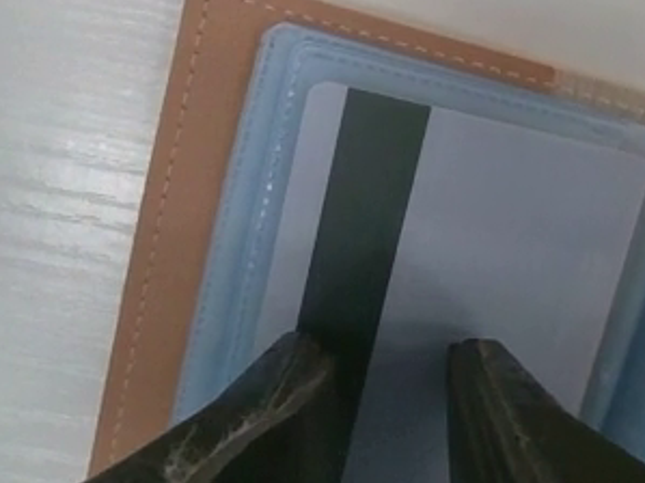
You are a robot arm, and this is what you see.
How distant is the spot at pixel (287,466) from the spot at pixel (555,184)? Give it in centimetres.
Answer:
The 3D distance between the spot at pixel (555,184) and the spot at pixel (287,466) comes to 6.9 cm.
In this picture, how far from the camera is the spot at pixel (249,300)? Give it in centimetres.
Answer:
The estimated depth of the spot at pixel (249,300) from the camera is 15.7 cm.
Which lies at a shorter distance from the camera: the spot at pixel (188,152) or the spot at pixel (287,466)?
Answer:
Between the spot at pixel (188,152) and the spot at pixel (287,466), the one closer to the camera is the spot at pixel (287,466).
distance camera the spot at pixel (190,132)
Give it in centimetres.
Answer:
The distance between the lens and the spot at pixel (190,132) is 15.4 cm.
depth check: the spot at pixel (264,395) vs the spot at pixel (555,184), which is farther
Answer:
Of the spot at pixel (264,395) and the spot at pixel (555,184), the one farther from the camera is the spot at pixel (555,184).
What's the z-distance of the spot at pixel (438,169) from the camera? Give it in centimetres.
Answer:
The camera is separated from the spot at pixel (438,169) by 14.9 cm.
